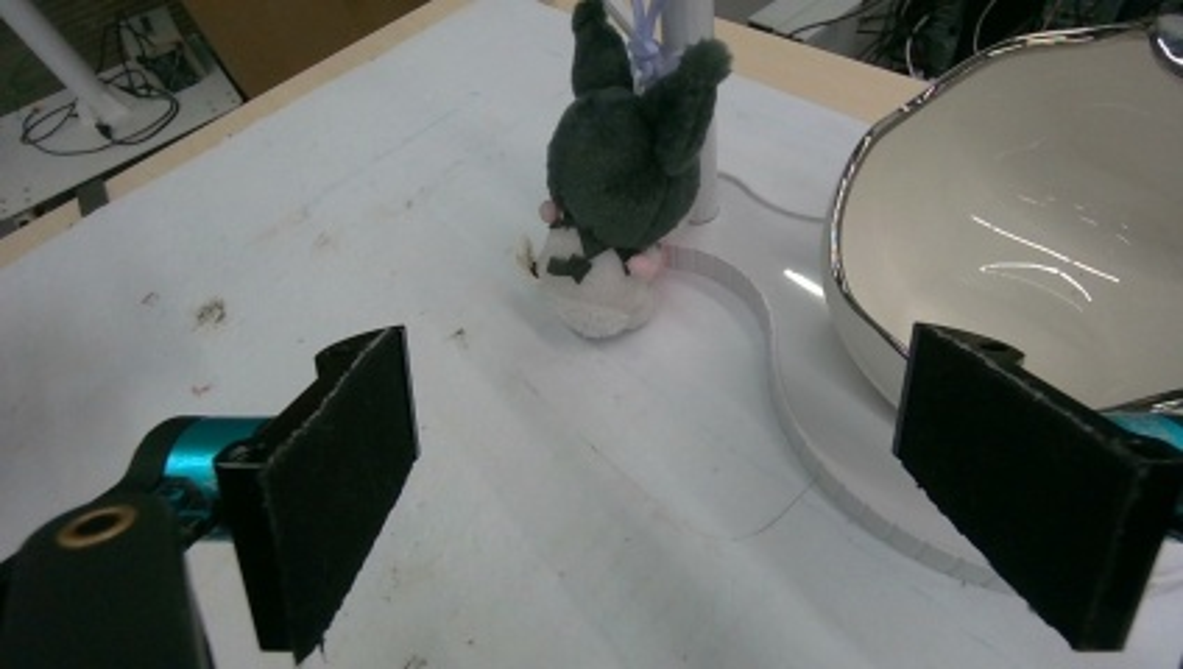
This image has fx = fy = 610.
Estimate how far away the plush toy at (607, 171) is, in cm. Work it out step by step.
True size ≈ 5.7 cm
Opposite edges: (549, 157), (695, 194)
Size in the image = √((695 - 549)² + (194 - 157)²) = 151 px
Depth = focal length · true size / size in the image = 610 · 5.7 / 151 = 23.0 cm
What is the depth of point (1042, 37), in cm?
18.4
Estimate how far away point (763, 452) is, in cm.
23.1
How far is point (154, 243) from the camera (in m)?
0.39
